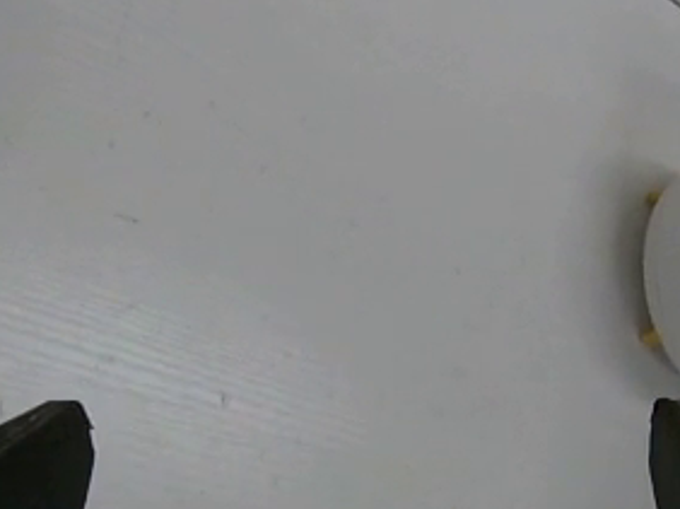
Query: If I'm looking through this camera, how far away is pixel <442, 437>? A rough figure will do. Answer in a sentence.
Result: The photo places pixel <442, 437> at a depth of 45 centimetres.
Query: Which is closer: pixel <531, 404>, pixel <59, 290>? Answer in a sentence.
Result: Between pixel <59, 290> and pixel <531, 404>, the nearer to the camera turns out to be pixel <59, 290>.
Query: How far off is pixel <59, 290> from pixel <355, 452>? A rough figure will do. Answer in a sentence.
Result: The actual distance between pixel <355, 452> and pixel <59, 290> is close to 15 centimetres.
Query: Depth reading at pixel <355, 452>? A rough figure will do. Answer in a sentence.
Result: The photo places pixel <355, 452> at a depth of 42 centimetres.
